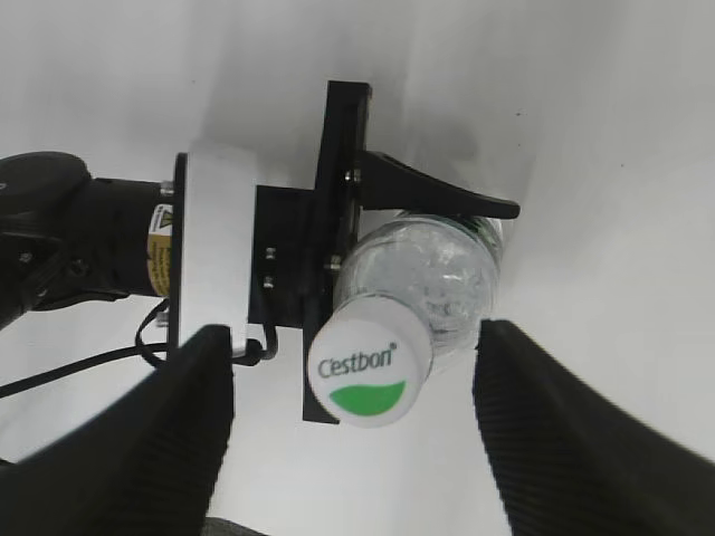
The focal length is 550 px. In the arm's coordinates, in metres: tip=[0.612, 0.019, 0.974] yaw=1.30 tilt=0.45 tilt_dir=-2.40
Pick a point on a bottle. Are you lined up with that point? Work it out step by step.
Bottle: at (416, 289)
Where the gripper would land: (377, 338)
Offset right in the picture ≈ -0.004 m
Offset up in the picture ≈ -0.002 m
Picture right, in the arm's axes = (cos(yaw), sin(yaw)) = (cos(1.30), sin(1.30)) = (0.267, 0.964)
Picture up, in the arm's axes = (-sin(yaw), cos(yaw)) = (-0.964, 0.267)
Move = offset right * picture right + offset up * picture up = -0.004 * (0.267, 0.964) + (-0.002) * (-0.964, 0.267) = (0.001, -0.004) m
Goal = tip + move = (0.612, 0.019) + (0.001, -0.004) = (0.613, 0.015) m
Distance to move = sqrt(0.001^2 + (-0.004)^2) = 0.004 m
Lined up (within 0.02 m)? 0.004 < 0.02, so yes
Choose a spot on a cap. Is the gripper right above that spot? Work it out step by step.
Cap: at (371, 354)
Where the gripper would land: (377, 338)
Offset right in the picture ≈ -0.002 m
Offset up in the picture ≈ -0.005 m
Picture right, in the arm's axes = (cos(yaw), sin(yaw)) = (cos(1.30), sin(1.30)) = (0.267, 0.964)
Picture up, in the arm's axes = (-sin(yaw), cos(yaw)) = (-0.964, 0.267)
Move = offset right * picture right + offset up * picture up = -0.002 * (0.267, 0.964) + (-0.005) * (-0.964, 0.267) = (0.004, -0.003) m
Goal = tip + move = (0.612, 0.019) + (0.004, -0.003) = (0.616, 0.016) m
Distance to move = sqrt(0.004^2 + (-0.003)^2) = 0.005 m
Lined up (within 0.02 m)? 0.005 < 0.02, so yes
